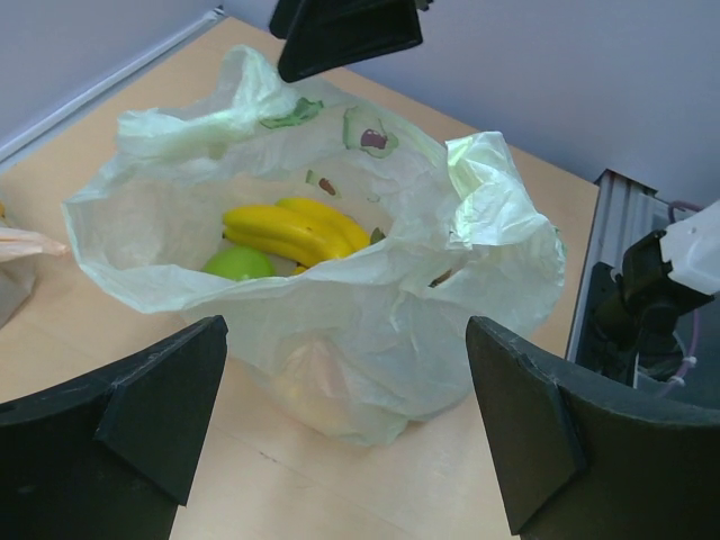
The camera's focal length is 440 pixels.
Between the spot at pixel <645, 385> and the green apple @ <237, 264>, the one that comes first in depth is the green apple @ <237, 264>.
The camera sees the spot at pixel <289, 317> at a depth of 32.0 cm.
The distance between the lens and the spot at pixel <325, 348> is 35.3 cm.
Between the spot at pixel <243, 393> and the green apple @ <237, 264>, the distance is 12.9 cm.
The depth of the spot at pixel <647, 51> exceeds that of the spot at pixel <343, 407> by 19.4 cm.
The camera sees the spot at pixel <205, 374> at a depth of 13.2 cm.
From the lens, the spot at pixel <243, 393> is about 44.0 cm away.
